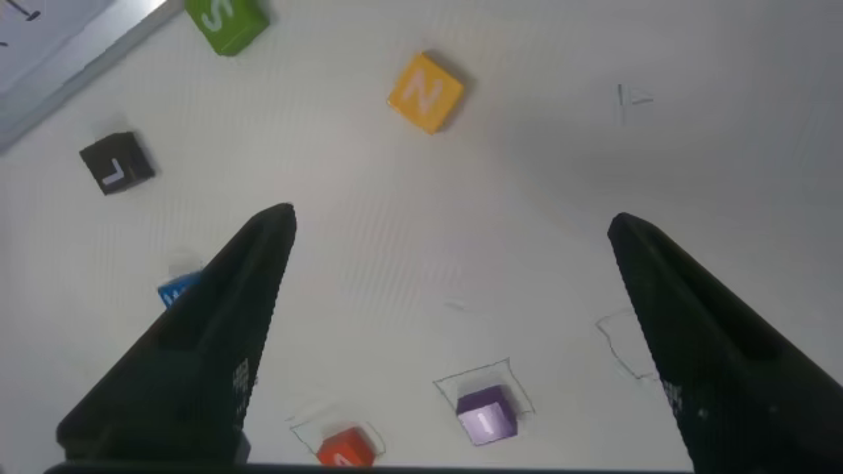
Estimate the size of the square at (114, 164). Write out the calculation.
True span ~ 3.3 cm
Endpoints: (93, 176), (141, 149)
Span in pixels = sqrt((141 - 93)**2 + (176 - 149)**2) = 55 px
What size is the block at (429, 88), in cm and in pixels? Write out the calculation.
True span ~ 3.0 cm
Endpoints: (408, 119), (443, 69)
Span in pixels = sqrt((443 - 408)**2 + (119 - 69)**2) = 61 px
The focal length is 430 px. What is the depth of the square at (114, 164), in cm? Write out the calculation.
Depth = focal length * true span / span in pixels = 430 * 3.3 / 55 = 25.8 cm
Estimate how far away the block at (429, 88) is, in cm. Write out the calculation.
Depth = focal length * true span / span in pixels = 430 * 3.0 / 61 = 21.1 cm
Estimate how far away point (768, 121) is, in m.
0.203
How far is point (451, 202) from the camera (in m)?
0.243
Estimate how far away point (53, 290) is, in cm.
31.8
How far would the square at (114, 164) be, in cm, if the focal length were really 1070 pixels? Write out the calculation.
Depth = focal length * true span / span in pixels = 1070 * 3.3 / 55 = 64.2 cm
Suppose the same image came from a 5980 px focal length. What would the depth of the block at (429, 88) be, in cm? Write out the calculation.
Depth = focal length * true span / span in pixels = 5980 * 3.0 / 61 = 294.1 cm
